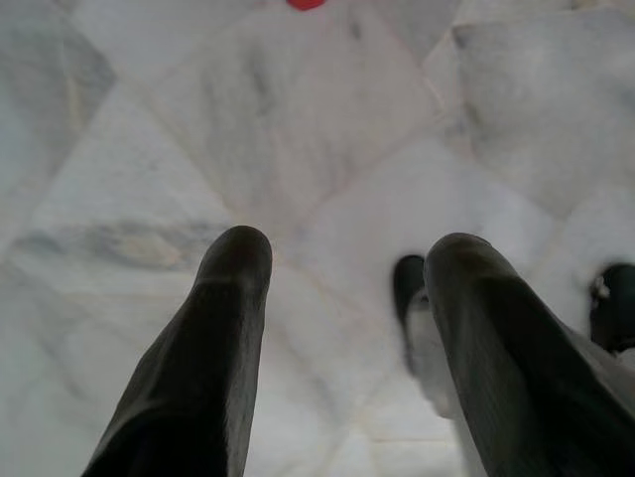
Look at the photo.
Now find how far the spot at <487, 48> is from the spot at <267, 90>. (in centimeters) 35.1 cm
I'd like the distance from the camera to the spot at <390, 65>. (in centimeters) 63.6 cm
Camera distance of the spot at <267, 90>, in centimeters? 64.7 cm
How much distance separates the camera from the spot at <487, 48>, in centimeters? 62.9 cm
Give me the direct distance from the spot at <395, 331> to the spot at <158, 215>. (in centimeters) 42.3 cm
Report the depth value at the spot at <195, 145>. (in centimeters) 65.3 cm
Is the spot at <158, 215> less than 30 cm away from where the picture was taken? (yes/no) no
